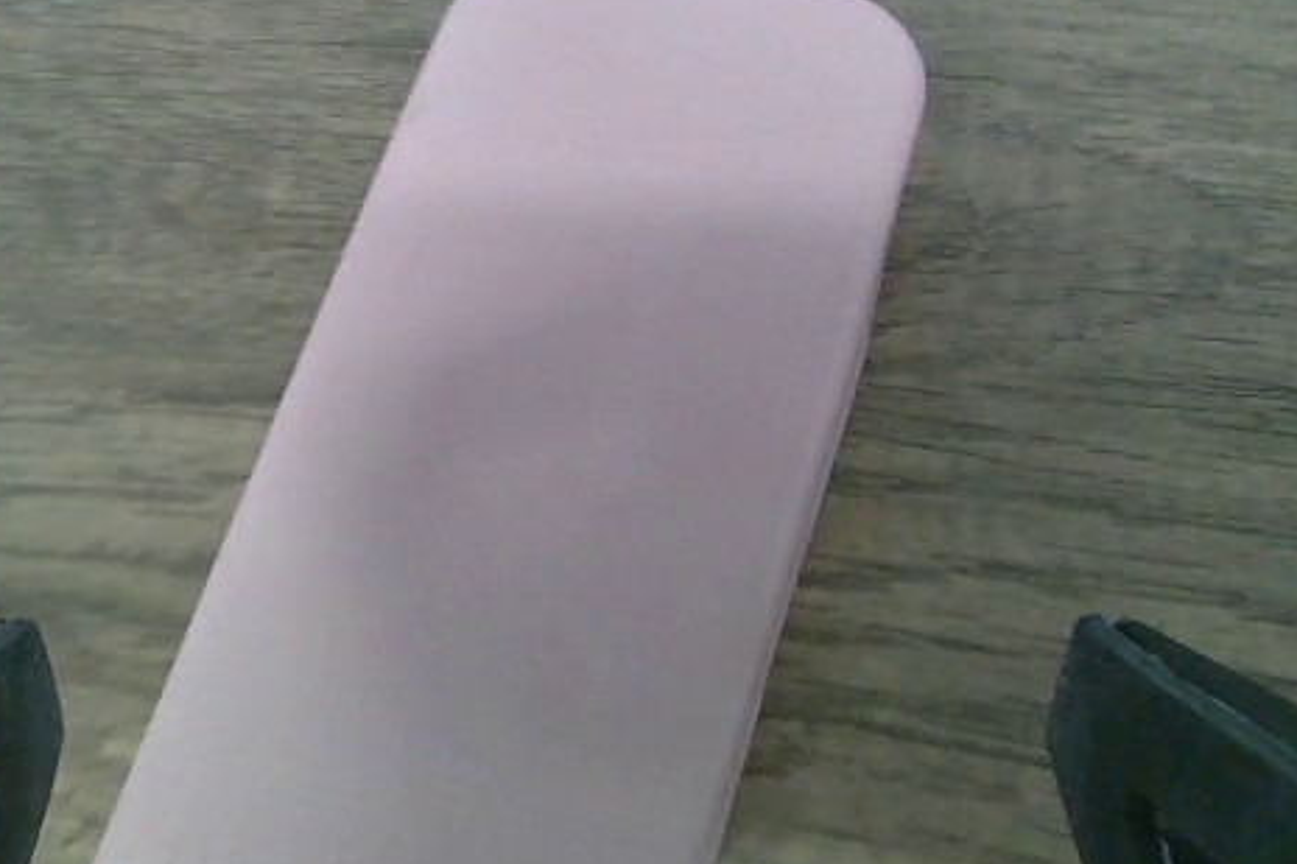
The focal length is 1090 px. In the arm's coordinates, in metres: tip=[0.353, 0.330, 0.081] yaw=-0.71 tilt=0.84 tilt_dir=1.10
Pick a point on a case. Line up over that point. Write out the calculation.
Case: at (571, 465)
Spot straight below the gripper: (623, 698)
Gap right in the image ≈ -0.006 m
Gap up in the image ≈ 0.027 m
Image right, in the arm's axes = (cos(yaw), sin(yaw)) = (cos(-0.71), sin(-0.71)) = (0.758, -0.652)
Image up, in the arm's axes = (-sin(yaw), cos(yaw)) = (0.652, 0.758)
Move = gap right · image right + gap up · image up = -0.006 · (0.758, -0.652) + 0.027 · (0.652, 0.758) = (0.013, 0.024) m
Target = tip + move = (0.353, 0.330) + (0.013, 0.024) = (0.366, 0.354) m
Length of the move = √(0.013² + 0.024²) = 0.027 m
Lined up already (within 0.02 m)? 0.027 ≥ 0.02, so no
